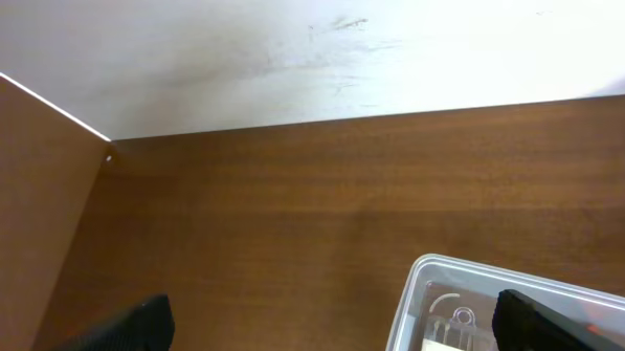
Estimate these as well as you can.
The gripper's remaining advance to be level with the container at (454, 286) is 23.2cm.
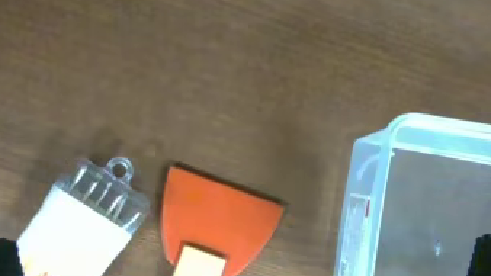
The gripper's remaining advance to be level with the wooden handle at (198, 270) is 19.0cm.
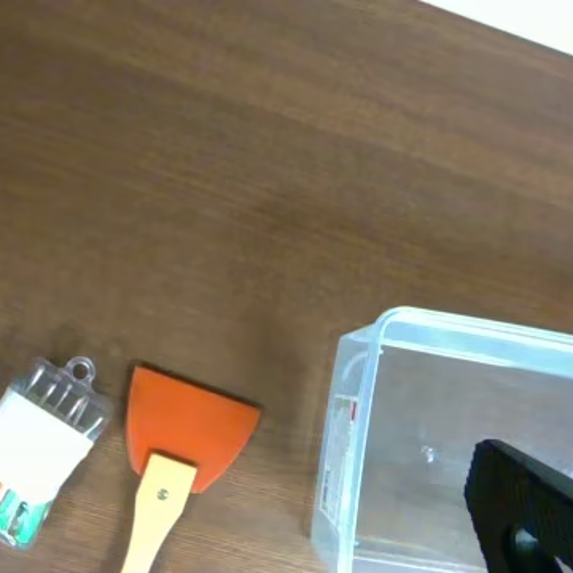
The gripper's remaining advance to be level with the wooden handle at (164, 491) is 18.6cm.
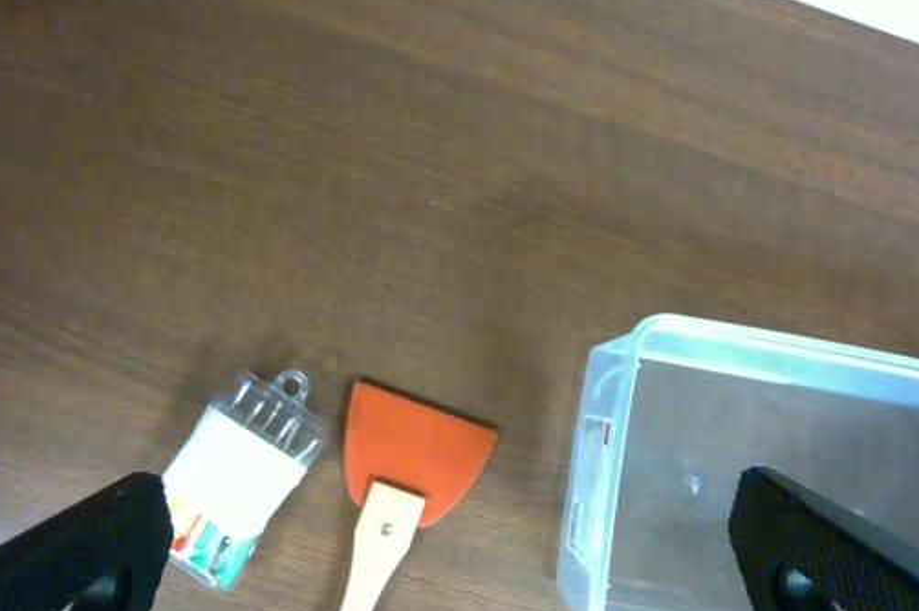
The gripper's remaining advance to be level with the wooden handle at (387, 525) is 18.6cm.
